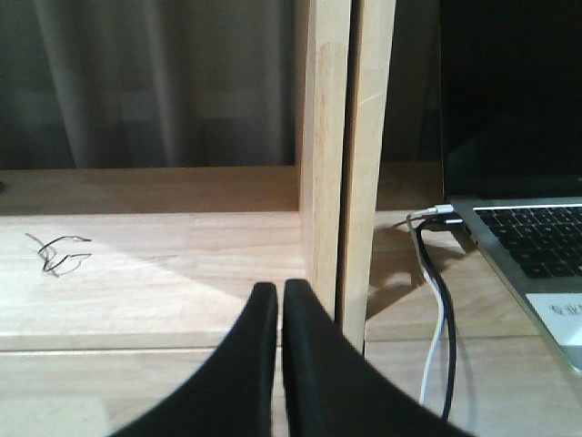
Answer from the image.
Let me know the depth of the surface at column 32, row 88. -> 626 mm
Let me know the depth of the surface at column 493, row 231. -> 420 mm
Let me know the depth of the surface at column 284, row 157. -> 668 mm
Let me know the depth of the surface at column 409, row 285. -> 373 mm
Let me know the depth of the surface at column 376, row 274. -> 387 mm
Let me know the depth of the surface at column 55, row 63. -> 588 mm
